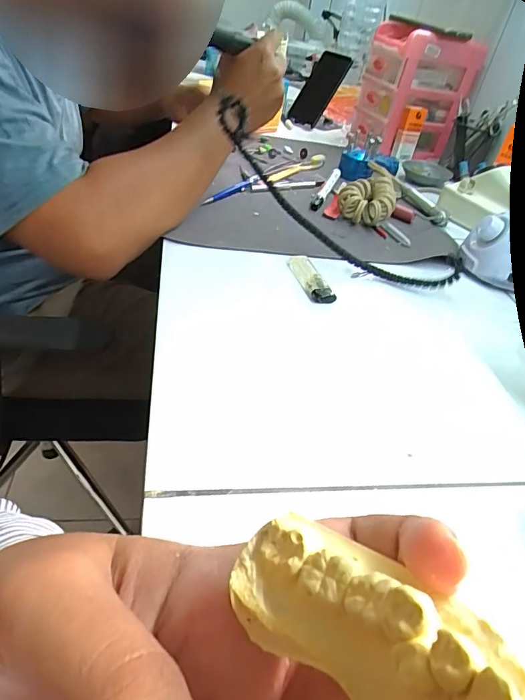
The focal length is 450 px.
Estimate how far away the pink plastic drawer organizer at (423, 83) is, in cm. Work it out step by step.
Endpoints: (423, 25), (388, 154)
Actual size ≈ 25.7 cm
Size in the image = √((423 - 388)² + (154 - 25)²) = 134 px
Distance = focal length · actual size / size in the image = 450 · 25.7 / 134 = 86.3 cm
